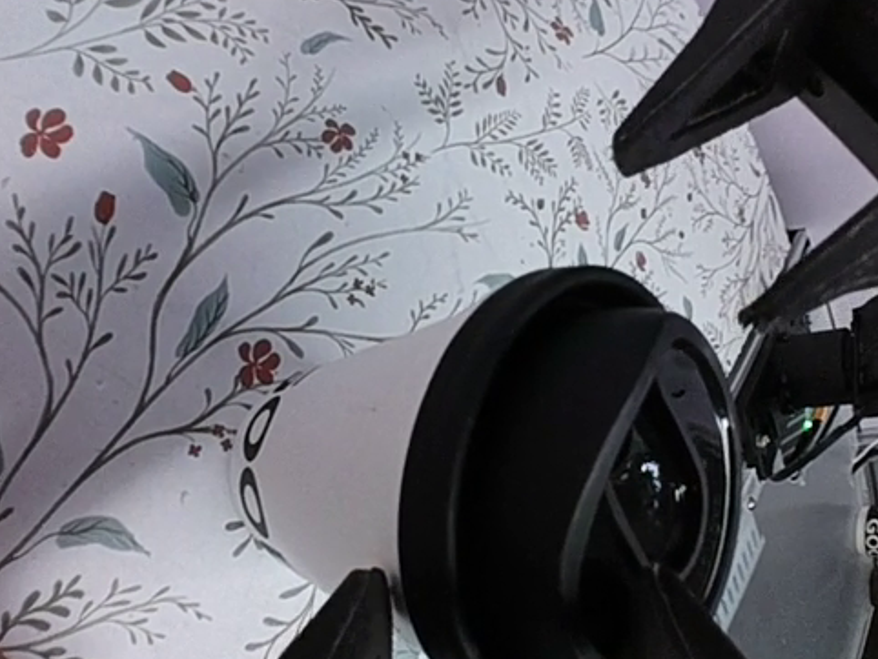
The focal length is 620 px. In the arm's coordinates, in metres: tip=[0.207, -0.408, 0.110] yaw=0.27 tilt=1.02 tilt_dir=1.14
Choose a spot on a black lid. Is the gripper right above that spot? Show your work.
Black lid: at (572, 465)
Going straight down, the gripper lands at: (510, 597)
Error right in the image ≈ -0.004 m
Error up in the image ≈ 0.023 m
Image right, in the arm's axes = (cos(yaw), sin(yaw)) = (cos(0.27), sin(0.27)) = (0.964, 0.267)
Image up, in the arm's axes = (-sin(yaw), cos(yaw)) = (-0.267, 0.964)
Move = error right * image right + error up * image up = -0.004 * (0.964, 0.267) + 0.023 * (-0.267, 0.964) = (-0.010, 0.021) m
Goal = tip + move = (0.207, -0.408) + (-0.010, 0.021) = (0.197, -0.387) m
Length of the move = sqrt((-0.010)^2 + 0.021^2) = 0.023 m
Lined up (within 0.02 m)? 0.023 >= 0.02, so no
